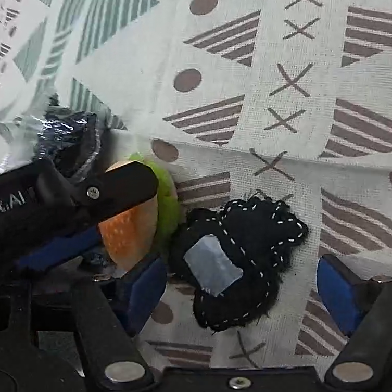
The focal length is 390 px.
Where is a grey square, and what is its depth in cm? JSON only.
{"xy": [213, 265], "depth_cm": 16.2}
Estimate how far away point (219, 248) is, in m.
0.161
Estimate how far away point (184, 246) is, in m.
0.171
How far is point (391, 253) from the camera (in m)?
0.131
